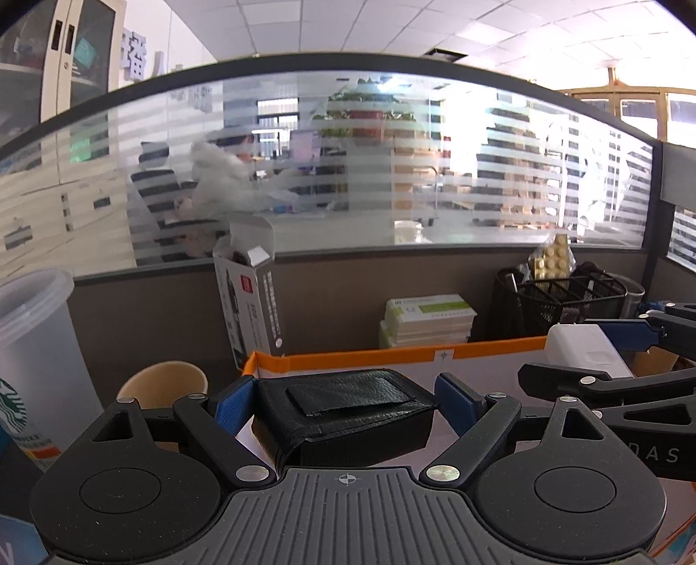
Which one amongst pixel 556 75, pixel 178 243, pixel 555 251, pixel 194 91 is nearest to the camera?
pixel 194 91

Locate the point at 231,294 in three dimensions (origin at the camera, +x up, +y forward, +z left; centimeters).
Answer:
(0.6, 30.9, 11.6)

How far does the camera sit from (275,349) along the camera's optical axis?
1.035 ft

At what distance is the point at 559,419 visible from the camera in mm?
73

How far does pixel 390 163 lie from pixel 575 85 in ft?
16.377

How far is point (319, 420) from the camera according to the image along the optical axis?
107 millimetres

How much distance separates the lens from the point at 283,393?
0.124 meters

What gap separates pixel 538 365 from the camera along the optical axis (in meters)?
0.137

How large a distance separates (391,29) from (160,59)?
2618 millimetres

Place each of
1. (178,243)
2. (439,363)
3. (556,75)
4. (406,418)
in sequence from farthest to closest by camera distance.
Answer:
1. (556,75)
2. (178,243)
3. (439,363)
4. (406,418)

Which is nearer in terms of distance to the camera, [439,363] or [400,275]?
[439,363]

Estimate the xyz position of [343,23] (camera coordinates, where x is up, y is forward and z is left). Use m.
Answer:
(3.124, 2.681, 0.057)

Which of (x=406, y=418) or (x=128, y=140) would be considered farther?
(x=128, y=140)

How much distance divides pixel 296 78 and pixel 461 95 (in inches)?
7.16

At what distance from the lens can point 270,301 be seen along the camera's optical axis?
0.296m

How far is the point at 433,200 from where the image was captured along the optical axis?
346 mm

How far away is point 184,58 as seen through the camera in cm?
222.8

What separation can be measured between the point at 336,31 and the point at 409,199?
4.049m

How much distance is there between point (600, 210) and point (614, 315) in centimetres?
17.6

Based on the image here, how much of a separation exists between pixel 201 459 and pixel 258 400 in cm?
5.4

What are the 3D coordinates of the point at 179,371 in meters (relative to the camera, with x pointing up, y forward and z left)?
(-0.058, 0.231, 0.136)

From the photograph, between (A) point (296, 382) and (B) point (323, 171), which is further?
(B) point (323, 171)

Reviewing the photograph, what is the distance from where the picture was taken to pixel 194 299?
344mm
